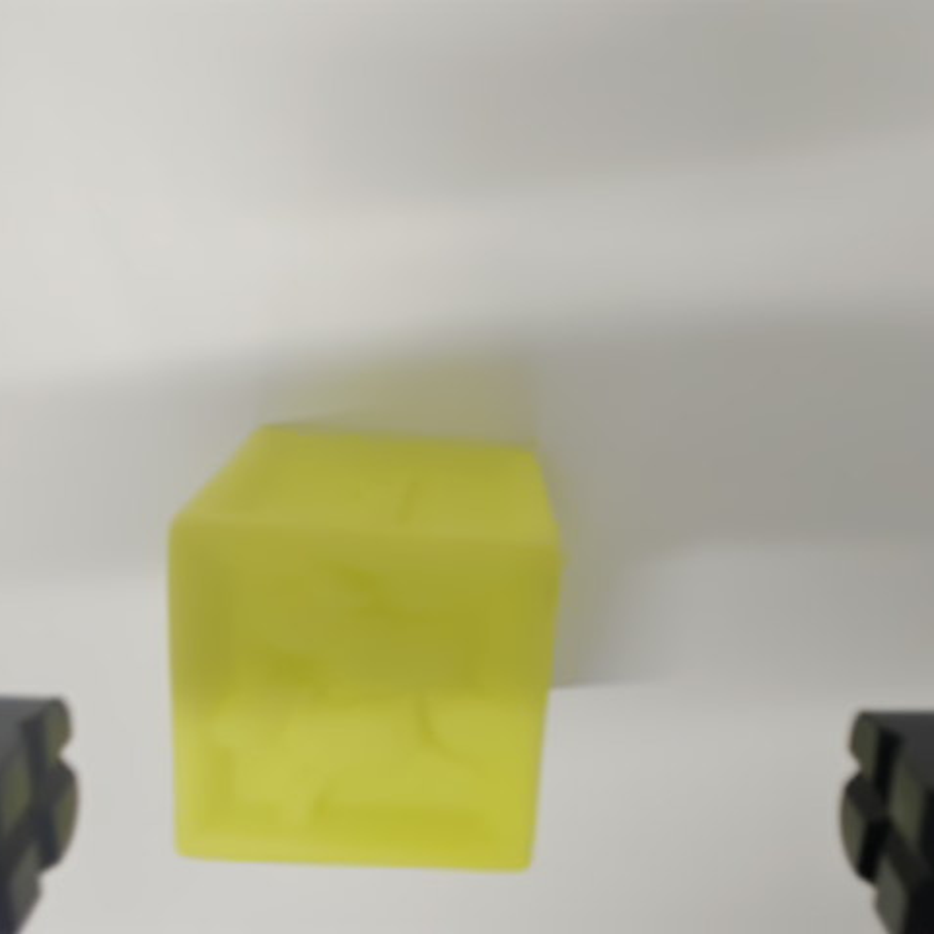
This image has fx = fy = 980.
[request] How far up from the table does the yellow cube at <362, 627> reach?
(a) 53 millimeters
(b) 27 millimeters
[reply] (a)
